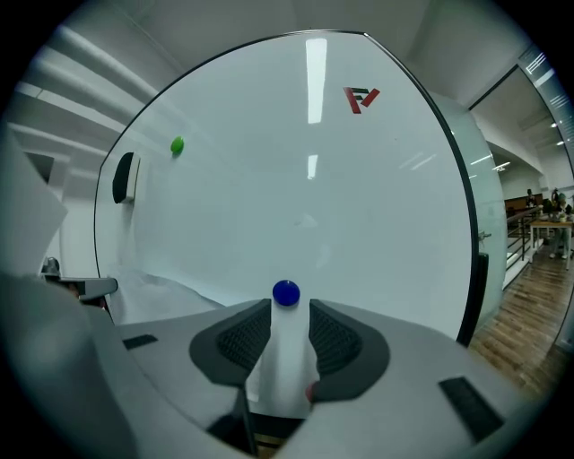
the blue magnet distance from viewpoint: 136 millimetres
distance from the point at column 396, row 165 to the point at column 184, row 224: 285 millimetres
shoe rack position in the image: not in the image
